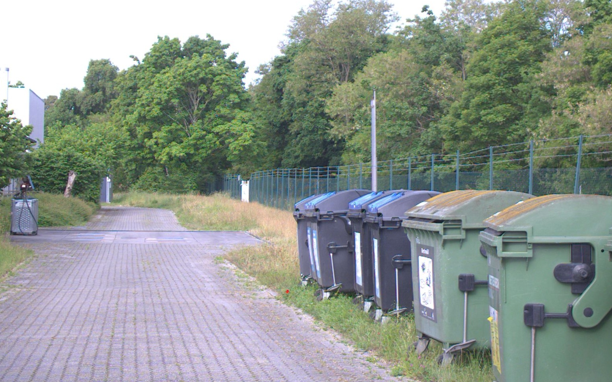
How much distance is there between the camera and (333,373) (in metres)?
11.1

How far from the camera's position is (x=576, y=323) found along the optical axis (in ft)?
25.2

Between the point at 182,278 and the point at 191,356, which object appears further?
the point at 182,278

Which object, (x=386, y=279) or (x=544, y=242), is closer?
(x=544, y=242)

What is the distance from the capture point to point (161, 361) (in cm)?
1141

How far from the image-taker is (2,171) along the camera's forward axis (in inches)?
1428

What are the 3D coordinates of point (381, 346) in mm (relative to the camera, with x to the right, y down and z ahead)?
(693, 1424, 12533)

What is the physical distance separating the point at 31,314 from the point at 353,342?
4.44 metres

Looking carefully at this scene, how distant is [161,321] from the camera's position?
1533 centimetres

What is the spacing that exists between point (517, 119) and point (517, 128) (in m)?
3.17

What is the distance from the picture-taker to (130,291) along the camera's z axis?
20.3 metres

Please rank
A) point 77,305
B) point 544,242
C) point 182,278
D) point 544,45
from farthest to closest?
point 544,45
point 182,278
point 77,305
point 544,242

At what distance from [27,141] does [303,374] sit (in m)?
27.4

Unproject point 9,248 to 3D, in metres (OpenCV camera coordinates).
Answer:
(-6.16, 1.20, 28.19)

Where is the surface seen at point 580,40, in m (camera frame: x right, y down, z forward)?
(12.54, -6.86, 62.37)

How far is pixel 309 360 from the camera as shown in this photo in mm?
11941

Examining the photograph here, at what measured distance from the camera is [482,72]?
7181 centimetres

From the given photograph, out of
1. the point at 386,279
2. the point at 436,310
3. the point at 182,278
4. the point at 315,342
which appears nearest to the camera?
the point at 436,310

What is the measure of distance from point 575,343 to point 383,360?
4288mm

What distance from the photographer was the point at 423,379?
10.6m

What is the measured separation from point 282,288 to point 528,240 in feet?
45.3

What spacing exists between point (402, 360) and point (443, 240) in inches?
57.1

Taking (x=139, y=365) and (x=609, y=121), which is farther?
(x=609, y=121)
